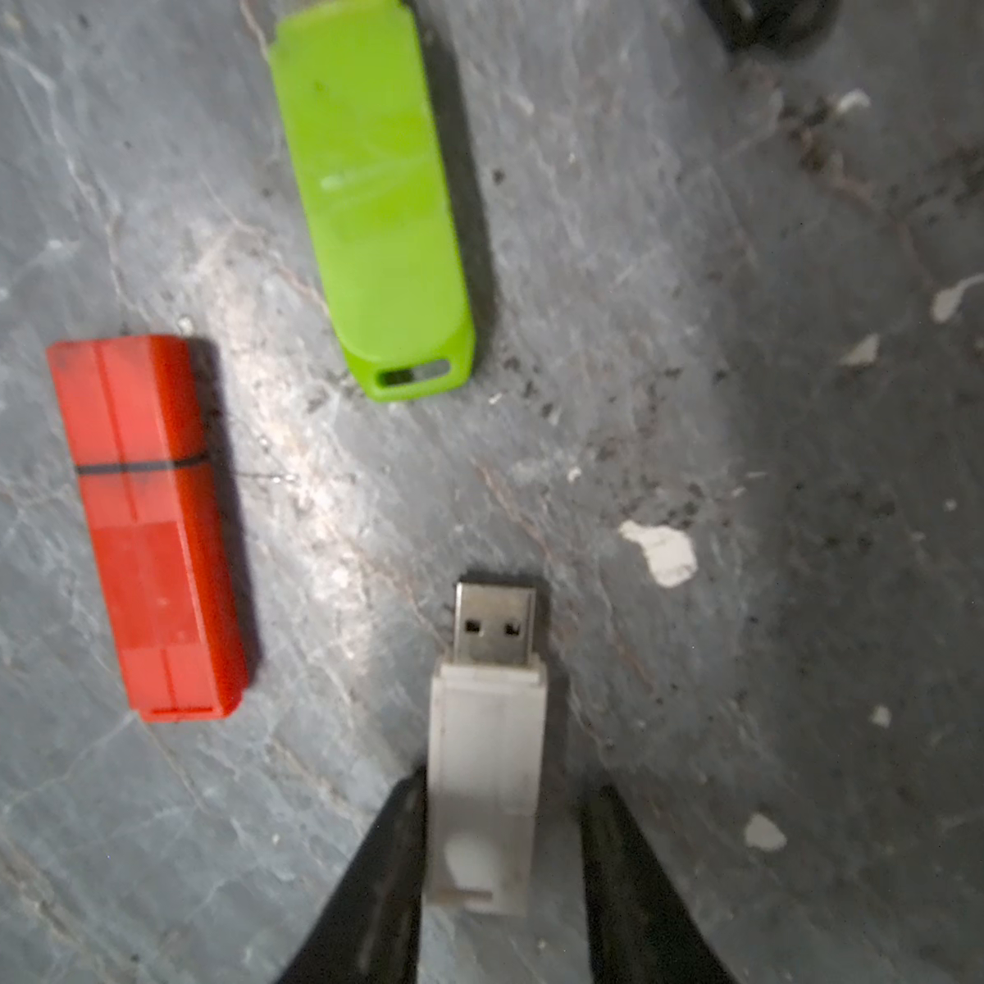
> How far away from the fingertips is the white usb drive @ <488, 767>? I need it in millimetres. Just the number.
14
